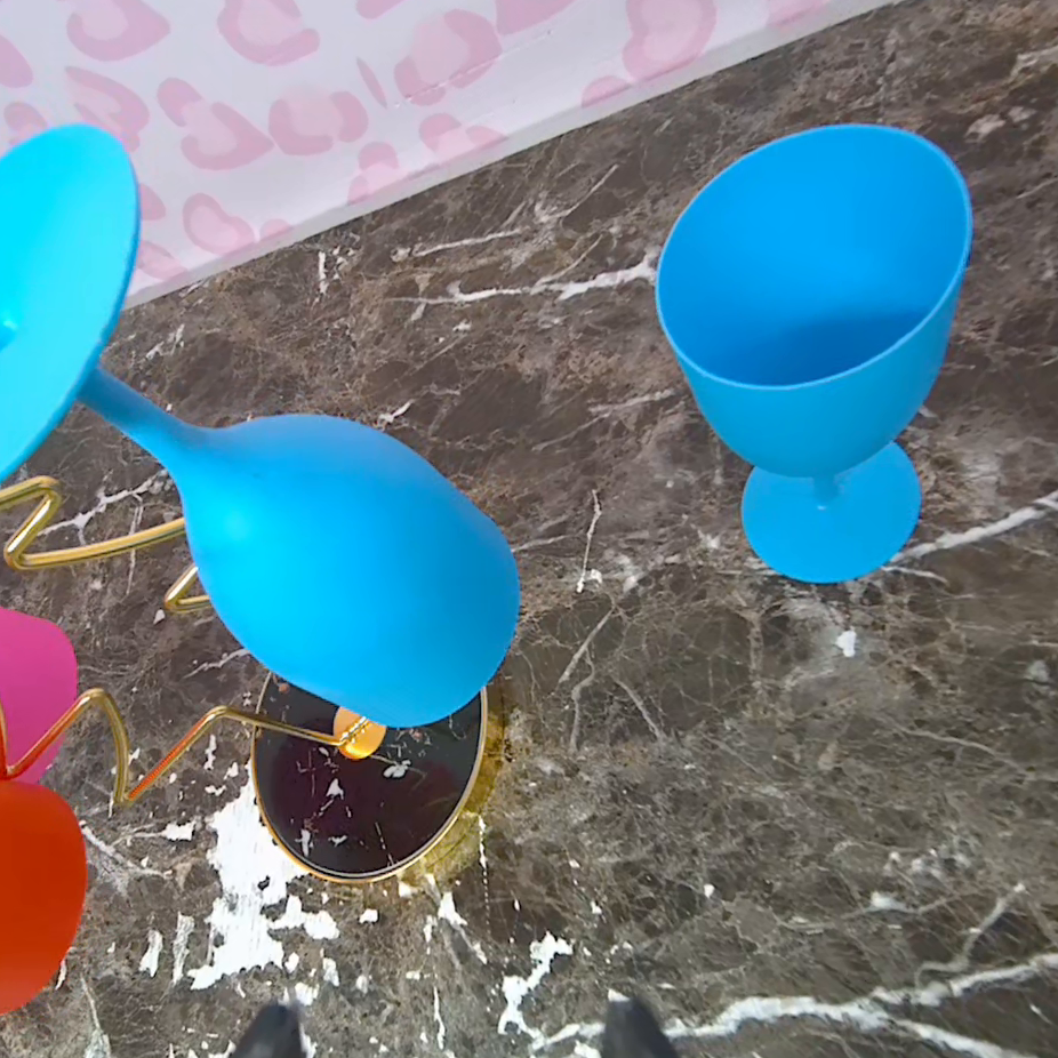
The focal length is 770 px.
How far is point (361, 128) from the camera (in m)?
0.565
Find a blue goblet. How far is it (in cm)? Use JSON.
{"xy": [812, 258], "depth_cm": 27.0}
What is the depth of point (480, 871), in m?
0.389
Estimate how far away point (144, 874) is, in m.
0.493
